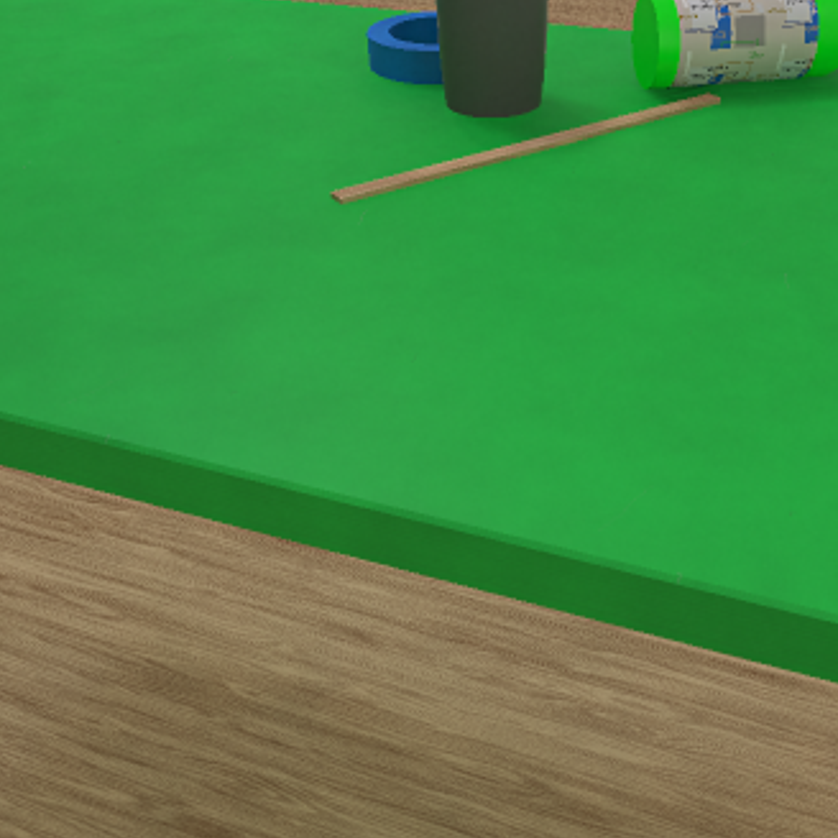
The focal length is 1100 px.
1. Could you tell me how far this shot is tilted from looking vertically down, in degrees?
56
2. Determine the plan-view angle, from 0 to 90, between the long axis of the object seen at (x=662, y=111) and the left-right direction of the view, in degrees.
31
